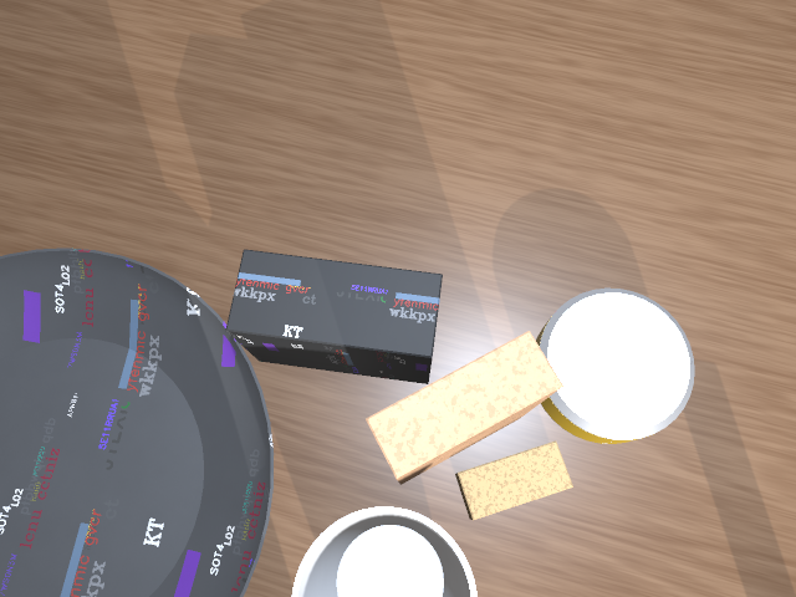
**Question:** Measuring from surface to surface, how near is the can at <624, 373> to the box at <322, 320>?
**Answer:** 0.058 m

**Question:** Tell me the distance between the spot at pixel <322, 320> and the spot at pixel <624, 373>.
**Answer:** 0.166 m

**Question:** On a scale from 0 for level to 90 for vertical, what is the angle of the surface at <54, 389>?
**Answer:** 0 deg

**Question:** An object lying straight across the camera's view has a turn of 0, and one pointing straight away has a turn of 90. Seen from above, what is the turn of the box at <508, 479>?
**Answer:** 17 deg

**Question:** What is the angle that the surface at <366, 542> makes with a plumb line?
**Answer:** 90 deg

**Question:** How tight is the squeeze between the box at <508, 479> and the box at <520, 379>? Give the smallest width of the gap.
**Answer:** 0.009 m

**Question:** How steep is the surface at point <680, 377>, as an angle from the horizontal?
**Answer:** 0 deg

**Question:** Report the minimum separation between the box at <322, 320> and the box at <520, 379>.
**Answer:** 0.016 m

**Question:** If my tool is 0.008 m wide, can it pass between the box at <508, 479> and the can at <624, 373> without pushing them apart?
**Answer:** yes

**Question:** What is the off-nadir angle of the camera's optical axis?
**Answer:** 17 deg

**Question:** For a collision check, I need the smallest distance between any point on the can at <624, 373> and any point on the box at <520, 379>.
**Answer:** 0.015 m

